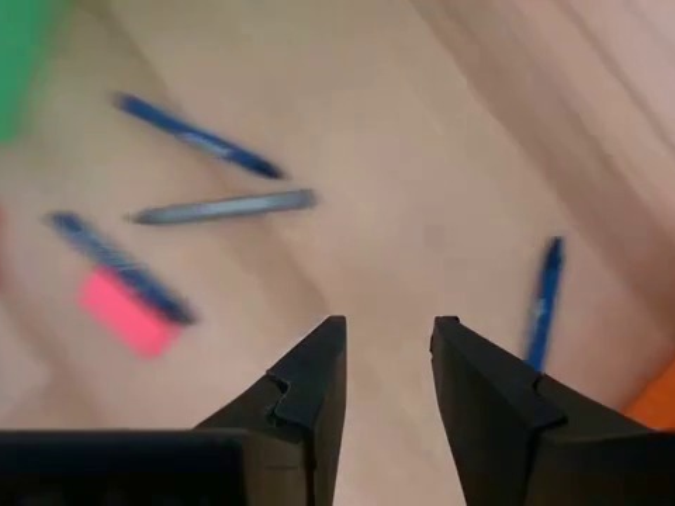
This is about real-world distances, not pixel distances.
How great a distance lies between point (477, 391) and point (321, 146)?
6.11 inches

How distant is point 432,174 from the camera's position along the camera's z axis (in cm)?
20.3

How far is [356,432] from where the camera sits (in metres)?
0.211

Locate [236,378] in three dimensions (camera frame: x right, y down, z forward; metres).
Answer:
(-0.048, 0.060, 0.219)

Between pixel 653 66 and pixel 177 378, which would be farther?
pixel 177 378

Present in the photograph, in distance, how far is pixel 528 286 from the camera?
197mm

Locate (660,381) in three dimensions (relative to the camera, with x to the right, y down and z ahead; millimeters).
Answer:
(133, 53, 182)

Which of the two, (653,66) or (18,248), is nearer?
(653,66)

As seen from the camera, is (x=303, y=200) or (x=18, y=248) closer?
(x=303, y=200)

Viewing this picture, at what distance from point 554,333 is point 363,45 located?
15.4cm

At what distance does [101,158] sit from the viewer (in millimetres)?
228

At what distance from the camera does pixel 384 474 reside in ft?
0.685

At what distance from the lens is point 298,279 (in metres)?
0.213

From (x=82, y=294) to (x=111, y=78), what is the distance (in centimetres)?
10.8

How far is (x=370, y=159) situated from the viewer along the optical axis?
0.207 metres

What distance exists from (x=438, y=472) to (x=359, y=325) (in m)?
0.076

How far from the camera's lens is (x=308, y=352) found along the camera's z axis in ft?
0.275

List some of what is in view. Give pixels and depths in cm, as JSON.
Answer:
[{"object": "pink eraser", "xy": [127, 312], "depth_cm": 22.4}]
